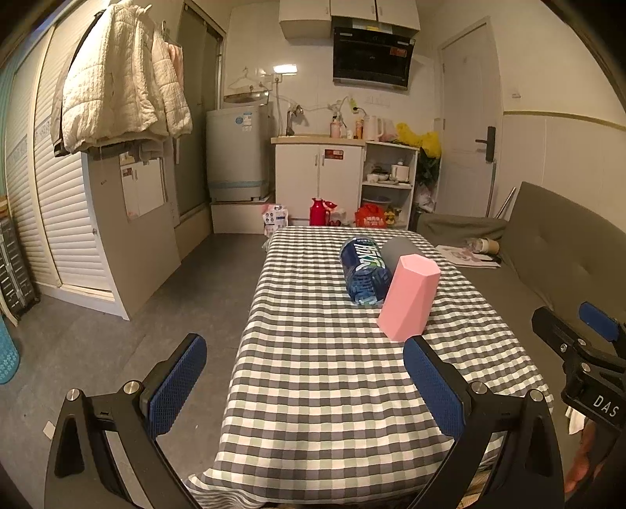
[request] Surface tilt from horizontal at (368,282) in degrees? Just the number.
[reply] 84
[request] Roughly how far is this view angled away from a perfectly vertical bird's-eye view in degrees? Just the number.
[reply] 64
